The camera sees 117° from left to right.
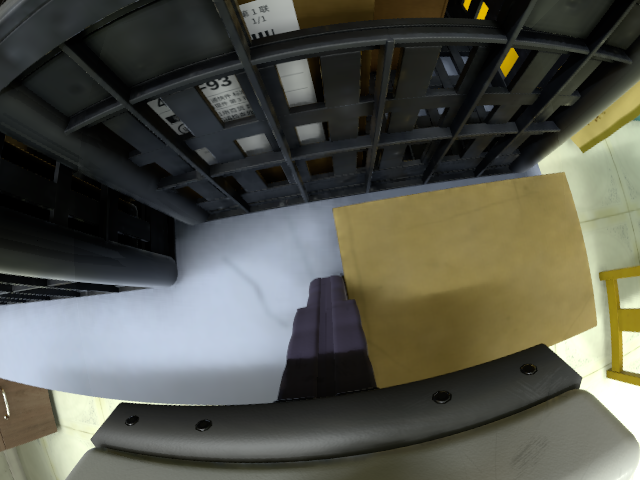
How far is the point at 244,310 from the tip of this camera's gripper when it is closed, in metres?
0.074

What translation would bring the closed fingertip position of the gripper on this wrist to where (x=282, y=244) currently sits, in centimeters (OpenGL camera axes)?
(-3.5, 3.2, -3.7)

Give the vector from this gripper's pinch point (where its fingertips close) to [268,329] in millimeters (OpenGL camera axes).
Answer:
(-45, -33, -26)

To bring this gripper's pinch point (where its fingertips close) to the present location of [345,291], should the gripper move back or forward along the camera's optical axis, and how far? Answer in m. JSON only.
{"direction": "back", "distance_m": 0.021}

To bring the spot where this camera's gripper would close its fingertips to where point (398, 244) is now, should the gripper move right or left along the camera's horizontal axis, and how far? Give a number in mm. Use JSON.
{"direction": "right", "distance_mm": 45}

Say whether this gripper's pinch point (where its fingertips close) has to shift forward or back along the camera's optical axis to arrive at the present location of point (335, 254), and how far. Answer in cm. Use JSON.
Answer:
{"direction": "forward", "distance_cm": 3.2}

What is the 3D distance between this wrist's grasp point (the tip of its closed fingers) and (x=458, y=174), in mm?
143

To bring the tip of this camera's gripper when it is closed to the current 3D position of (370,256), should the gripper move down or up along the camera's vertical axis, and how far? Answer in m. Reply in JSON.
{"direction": "up", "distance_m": 0.025}

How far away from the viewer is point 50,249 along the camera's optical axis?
0.112 metres

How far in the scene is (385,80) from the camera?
0.349 feet

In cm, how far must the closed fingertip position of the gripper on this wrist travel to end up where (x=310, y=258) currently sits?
4.2

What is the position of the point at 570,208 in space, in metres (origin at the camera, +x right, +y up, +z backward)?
(0.198, 0.025, -0.191)

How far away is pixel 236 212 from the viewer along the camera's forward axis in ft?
0.810

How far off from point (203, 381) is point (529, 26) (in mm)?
302

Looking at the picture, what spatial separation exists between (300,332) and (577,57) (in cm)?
17.9

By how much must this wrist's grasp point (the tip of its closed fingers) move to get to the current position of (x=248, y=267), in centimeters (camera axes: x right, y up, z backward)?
(-6.2, 1.4, -3.6)

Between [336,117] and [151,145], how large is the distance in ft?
0.299

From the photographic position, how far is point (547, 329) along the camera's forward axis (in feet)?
0.585

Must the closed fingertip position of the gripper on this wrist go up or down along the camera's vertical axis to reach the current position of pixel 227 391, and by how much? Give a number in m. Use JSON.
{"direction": "down", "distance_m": 0.087}

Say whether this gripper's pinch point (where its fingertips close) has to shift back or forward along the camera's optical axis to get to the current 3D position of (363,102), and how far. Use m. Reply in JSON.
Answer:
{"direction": "back", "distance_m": 0.074}
